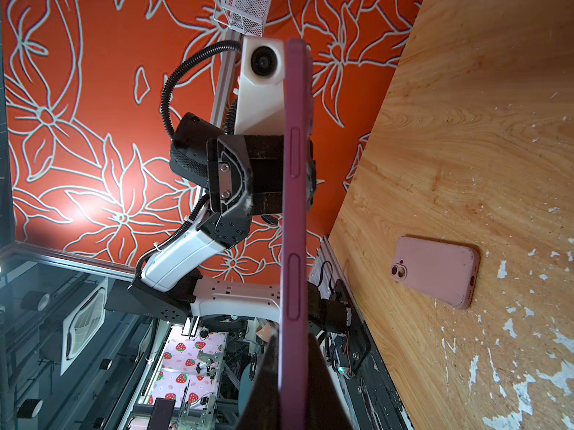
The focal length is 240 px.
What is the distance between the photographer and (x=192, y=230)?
0.360 m

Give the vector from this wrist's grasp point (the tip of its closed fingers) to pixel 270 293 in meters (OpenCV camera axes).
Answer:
(-0.035, 0.104, 0.412)

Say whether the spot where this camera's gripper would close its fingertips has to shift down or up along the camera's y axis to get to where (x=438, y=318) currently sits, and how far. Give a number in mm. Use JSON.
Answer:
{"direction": "down", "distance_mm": 84}

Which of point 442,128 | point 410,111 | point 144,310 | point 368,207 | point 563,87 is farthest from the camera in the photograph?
point 368,207

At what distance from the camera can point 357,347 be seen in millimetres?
488

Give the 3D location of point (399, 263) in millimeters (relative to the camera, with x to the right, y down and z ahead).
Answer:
(196, 79, 418)

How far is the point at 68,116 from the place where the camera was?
25.51 inches

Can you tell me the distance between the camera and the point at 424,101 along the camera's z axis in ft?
1.542

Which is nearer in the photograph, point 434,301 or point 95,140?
point 434,301

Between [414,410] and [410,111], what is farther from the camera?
[410,111]

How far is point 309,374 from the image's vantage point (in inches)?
2.81

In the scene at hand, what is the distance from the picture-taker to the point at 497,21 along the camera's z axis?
0.347 meters

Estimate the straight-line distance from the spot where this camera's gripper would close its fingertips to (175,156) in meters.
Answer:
0.252

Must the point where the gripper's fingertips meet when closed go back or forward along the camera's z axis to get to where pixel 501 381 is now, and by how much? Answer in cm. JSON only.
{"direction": "forward", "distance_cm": 14.8}

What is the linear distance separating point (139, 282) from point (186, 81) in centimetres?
48.9

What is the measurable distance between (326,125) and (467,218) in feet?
1.556

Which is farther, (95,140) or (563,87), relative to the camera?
(95,140)

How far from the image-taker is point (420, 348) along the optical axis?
347 mm

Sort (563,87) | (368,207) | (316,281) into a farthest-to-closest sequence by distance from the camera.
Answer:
(316,281)
(368,207)
(563,87)

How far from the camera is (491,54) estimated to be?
34.4 cm

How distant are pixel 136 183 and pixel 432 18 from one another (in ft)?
2.799

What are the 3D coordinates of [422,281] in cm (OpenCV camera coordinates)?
(20.4, 9.3, 36.0)

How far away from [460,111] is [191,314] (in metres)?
0.568

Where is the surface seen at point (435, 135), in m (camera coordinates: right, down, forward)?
(0.264, -0.132, 0.419)

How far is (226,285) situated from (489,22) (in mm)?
620

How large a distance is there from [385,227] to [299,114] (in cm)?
46.7

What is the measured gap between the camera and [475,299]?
28.7cm
